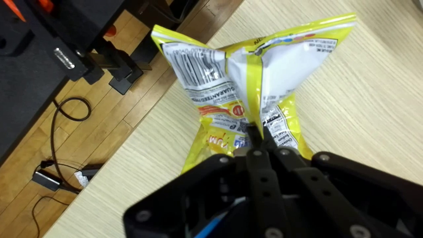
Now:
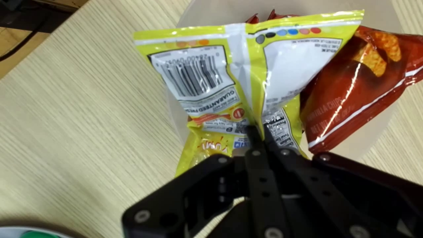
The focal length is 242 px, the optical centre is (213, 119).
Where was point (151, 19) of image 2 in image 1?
out of view
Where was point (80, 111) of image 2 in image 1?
hidden
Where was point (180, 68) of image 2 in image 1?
moved
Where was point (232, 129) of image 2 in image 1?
moved
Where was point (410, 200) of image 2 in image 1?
on the gripper
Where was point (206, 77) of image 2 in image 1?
moved
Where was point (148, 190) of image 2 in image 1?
[365, 121]
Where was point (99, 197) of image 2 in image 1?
[321, 135]
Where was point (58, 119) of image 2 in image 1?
hidden
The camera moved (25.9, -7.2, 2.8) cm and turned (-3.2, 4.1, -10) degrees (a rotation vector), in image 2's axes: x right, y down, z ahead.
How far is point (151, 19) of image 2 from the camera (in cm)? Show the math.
In image 1: out of view, so can't triangulate
Depth ≈ 25.6 cm
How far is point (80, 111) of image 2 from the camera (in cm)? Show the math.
In image 1: hidden, so can't triangulate
Depth ≈ 27.4 cm
